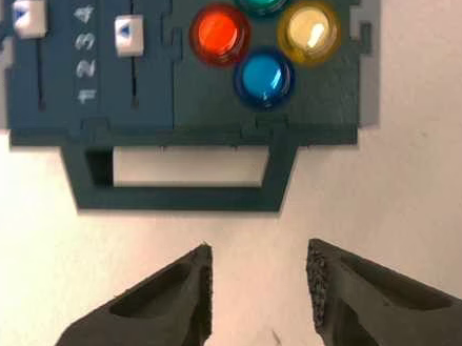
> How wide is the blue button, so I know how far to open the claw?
approximately 2.9 cm
